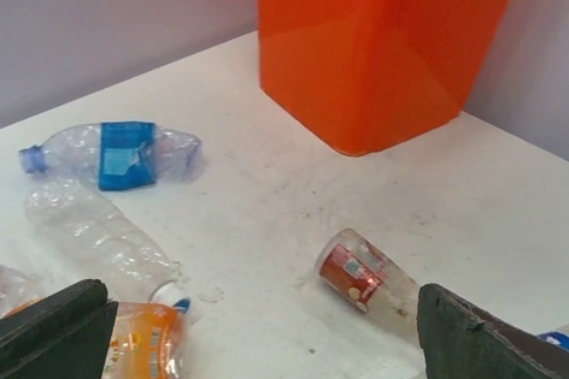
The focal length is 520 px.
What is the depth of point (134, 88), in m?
0.766
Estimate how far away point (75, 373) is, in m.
0.122
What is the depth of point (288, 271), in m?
0.539
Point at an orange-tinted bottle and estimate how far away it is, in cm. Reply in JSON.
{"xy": [382, 6], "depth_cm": 52.6}
